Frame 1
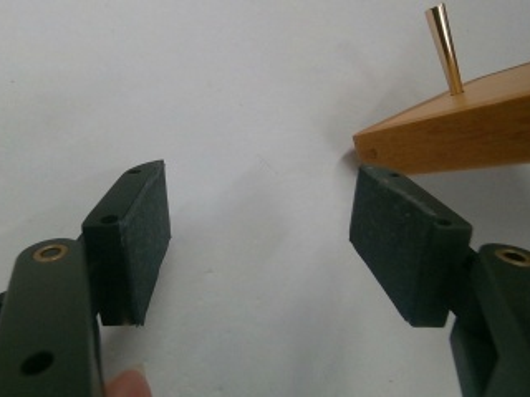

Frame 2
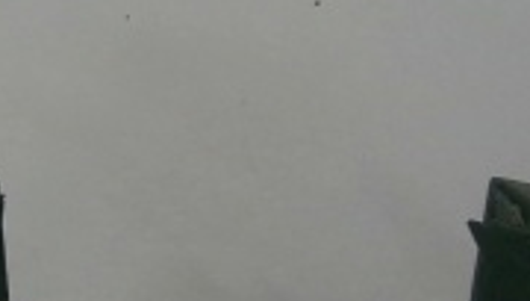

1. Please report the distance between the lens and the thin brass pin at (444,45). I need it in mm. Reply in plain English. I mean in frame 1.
Roughly 183 millimeters from the viewpoint.
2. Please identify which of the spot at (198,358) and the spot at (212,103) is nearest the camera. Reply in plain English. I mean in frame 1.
That would be the spot at (198,358).
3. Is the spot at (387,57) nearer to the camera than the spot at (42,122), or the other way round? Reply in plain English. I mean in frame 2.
the spot at (42,122)
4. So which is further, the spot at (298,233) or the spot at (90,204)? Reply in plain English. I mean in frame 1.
The spot at (298,233) is more distant.
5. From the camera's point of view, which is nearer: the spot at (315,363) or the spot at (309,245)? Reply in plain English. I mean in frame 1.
The spot at (315,363) is the nearer one.
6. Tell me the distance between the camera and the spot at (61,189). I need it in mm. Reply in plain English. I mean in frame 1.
Roughly 112 millimeters from the viewpoint.
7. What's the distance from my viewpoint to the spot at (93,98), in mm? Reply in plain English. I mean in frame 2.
Looks like 161 millimeters.
